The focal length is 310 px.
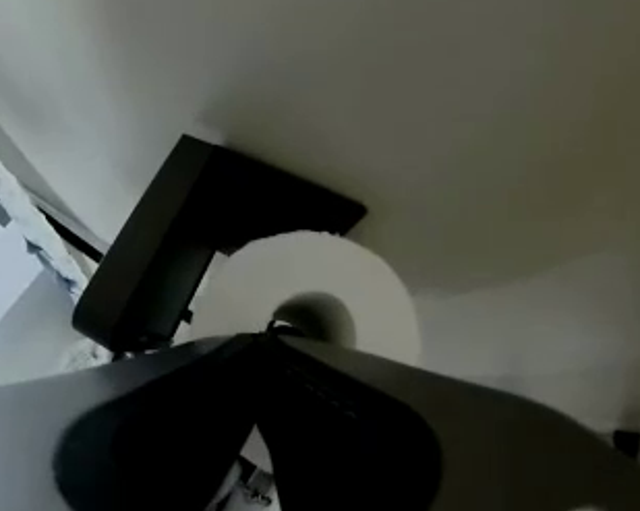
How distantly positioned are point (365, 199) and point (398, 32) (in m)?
0.076

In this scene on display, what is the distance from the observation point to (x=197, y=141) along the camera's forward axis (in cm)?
12.7

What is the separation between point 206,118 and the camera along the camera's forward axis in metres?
0.121

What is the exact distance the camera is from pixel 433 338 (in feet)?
0.851

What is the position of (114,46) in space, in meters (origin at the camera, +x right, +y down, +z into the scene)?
(-0.086, -0.087, 0.095)

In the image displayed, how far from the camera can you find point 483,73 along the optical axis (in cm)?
7.0

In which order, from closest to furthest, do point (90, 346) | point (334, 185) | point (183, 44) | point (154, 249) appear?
1. point (183, 44)
2. point (154, 249)
3. point (334, 185)
4. point (90, 346)

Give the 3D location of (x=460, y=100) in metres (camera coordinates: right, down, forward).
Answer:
(0.041, -0.041, 0.079)

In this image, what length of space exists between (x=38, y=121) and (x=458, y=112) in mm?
325

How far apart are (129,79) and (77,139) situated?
5.38 inches

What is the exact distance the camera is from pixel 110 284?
3.98 inches

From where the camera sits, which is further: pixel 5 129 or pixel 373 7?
pixel 5 129

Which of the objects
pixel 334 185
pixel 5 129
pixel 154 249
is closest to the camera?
pixel 154 249

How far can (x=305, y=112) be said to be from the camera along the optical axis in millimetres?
102

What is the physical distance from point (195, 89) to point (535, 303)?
198 millimetres

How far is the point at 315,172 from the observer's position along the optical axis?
0.429ft

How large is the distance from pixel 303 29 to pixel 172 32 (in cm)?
5.1

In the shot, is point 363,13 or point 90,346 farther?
point 90,346

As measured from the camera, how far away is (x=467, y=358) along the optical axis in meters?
0.272

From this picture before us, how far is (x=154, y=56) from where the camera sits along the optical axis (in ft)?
0.313

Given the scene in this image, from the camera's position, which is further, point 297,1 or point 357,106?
point 357,106

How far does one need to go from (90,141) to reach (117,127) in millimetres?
63

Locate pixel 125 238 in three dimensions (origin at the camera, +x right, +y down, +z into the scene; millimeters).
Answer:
(-75, -4, 107)
